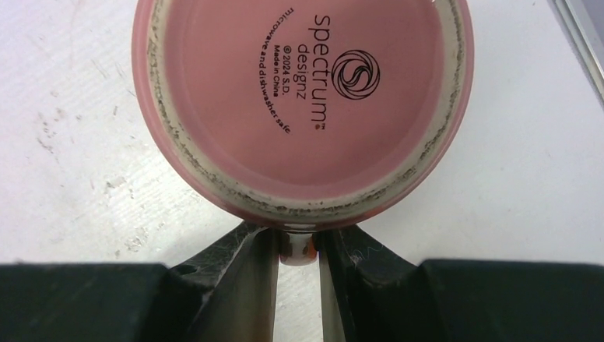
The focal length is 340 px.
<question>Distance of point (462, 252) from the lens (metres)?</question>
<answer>It's about 0.244 metres away.</answer>
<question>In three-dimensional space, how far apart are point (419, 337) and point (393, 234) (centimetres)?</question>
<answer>approx 21.1 centimetres</answer>
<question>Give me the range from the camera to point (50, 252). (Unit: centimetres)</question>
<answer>About 23.6 centimetres.</answer>
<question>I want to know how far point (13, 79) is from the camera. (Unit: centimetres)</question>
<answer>Around 22.0 centimetres.</answer>
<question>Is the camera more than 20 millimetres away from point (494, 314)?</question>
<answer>yep</answer>
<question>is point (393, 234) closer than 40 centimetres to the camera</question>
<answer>yep</answer>
